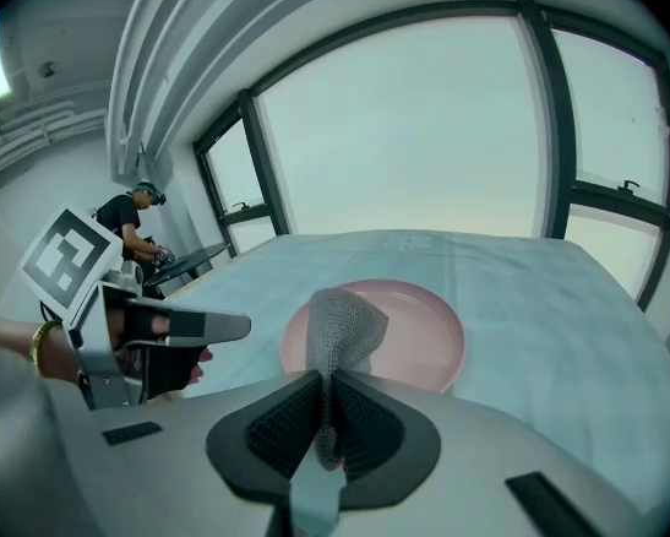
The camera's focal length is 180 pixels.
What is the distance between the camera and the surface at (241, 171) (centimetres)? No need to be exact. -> About 137 centimetres.
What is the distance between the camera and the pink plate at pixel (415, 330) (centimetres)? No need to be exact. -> About 25 centimetres.
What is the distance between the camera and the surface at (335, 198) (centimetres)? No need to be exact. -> About 112 centimetres.
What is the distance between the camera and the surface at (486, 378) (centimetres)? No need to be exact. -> About 16 centimetres.
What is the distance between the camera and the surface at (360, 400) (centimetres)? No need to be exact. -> About 7 centimetres.
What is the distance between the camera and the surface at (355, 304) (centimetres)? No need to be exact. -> About 12 centimetres.
